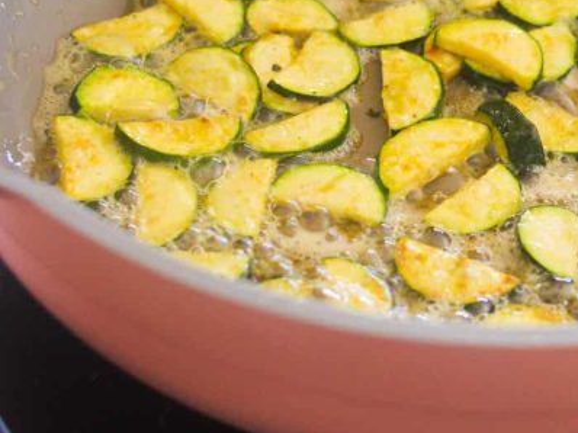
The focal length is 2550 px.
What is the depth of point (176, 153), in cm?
78.7
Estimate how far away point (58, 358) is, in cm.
73.6
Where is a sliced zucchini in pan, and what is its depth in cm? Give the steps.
Location: (449, 273)
Opposite edges: (395, 259), (510, 291)
Size in pixels = sqrt((510 - 395)**2 + (291 - 259)**2) = 119 px
Real size ~ 3.5 cm
Depth = focal length * real size / size in pixels = 2550 * 3.5 / 119 = 75.0 cm
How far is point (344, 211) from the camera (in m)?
0.774
